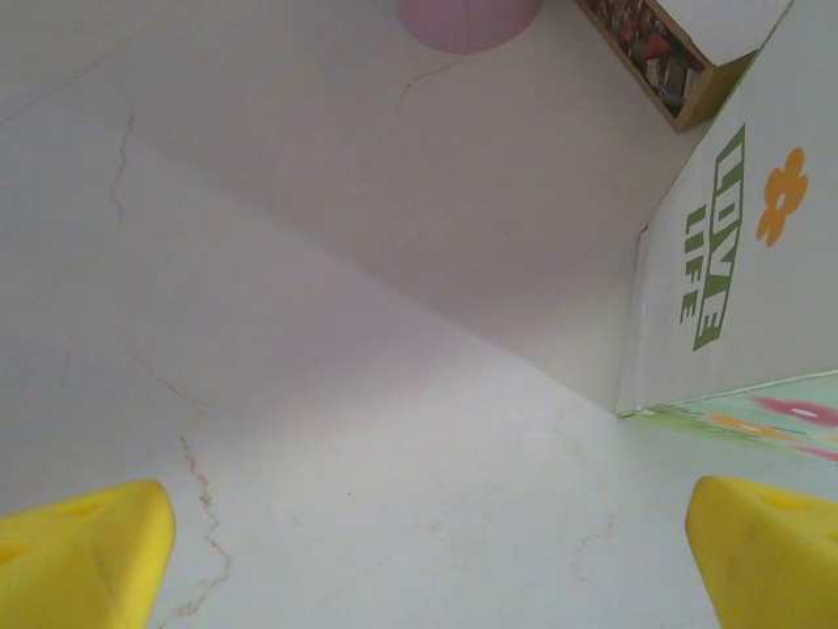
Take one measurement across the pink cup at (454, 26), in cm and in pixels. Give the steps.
Actual span ≈ 8.3 cm
Edges: (405, 26), (525, 26)
Span in the image = 525 - 405 = 120 px
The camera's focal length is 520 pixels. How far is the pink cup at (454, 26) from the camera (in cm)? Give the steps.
Distance = focal length × actual span / span in the image = 520 × 8.3 / 120 = 36.0 cm
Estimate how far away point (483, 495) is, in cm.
27.5
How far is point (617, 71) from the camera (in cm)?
33.2
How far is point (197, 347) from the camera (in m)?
0.322
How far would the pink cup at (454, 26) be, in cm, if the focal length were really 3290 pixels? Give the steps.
Distance = focal length × actual span / span in the image = 3290 × 8.3 / 120 = 227.6 cm
